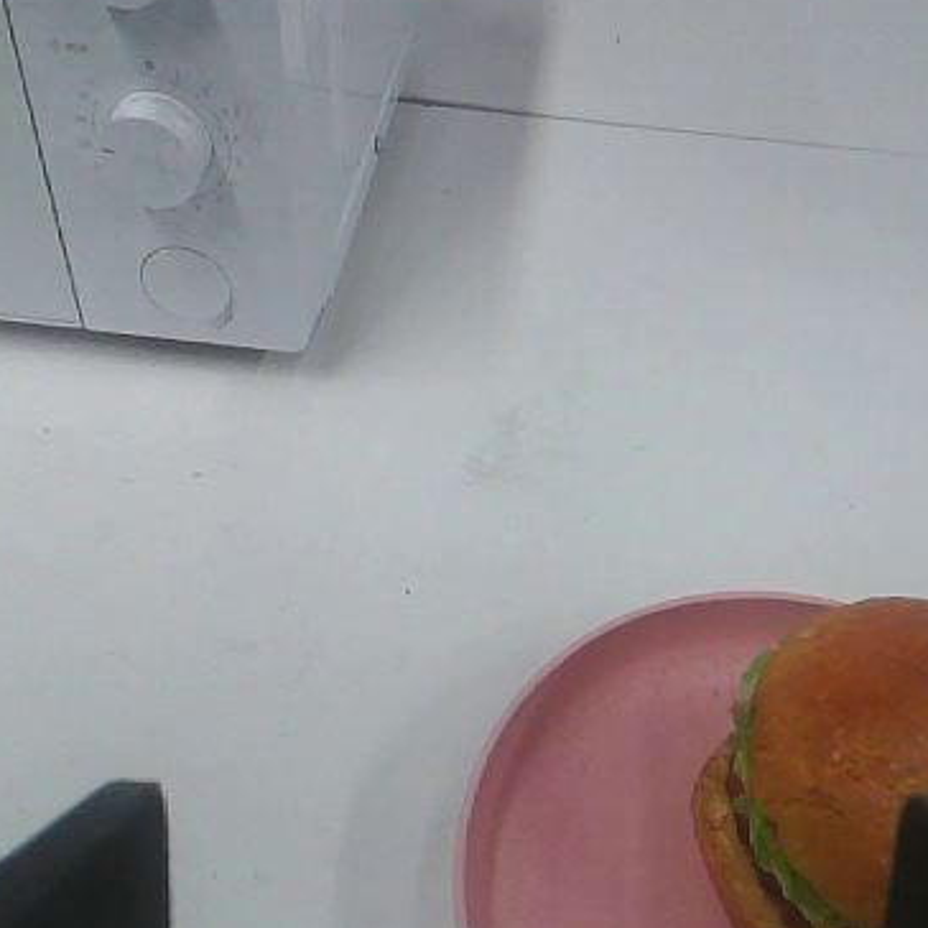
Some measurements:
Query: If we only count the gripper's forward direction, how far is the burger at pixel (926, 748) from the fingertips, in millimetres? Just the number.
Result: 171
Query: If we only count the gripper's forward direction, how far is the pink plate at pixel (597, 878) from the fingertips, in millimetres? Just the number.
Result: 219
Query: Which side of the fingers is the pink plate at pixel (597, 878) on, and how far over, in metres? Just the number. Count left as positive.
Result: -0.021
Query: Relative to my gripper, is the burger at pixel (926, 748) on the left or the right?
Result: right
